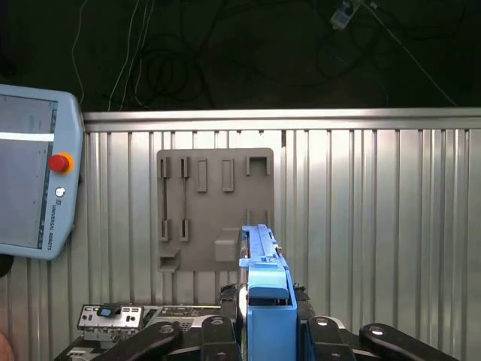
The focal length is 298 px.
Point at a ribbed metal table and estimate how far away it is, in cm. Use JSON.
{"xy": [375, 225], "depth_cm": 52.3}
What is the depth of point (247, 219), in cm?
51.9
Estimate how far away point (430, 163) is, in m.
0.518
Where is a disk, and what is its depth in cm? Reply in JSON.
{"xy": [243, 312], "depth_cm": 13.1}
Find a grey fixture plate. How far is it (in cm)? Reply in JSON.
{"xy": [213, 211], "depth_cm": 52.5}
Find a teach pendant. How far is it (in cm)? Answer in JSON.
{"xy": [34, 180], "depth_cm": 51.5}
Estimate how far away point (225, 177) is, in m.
0.517
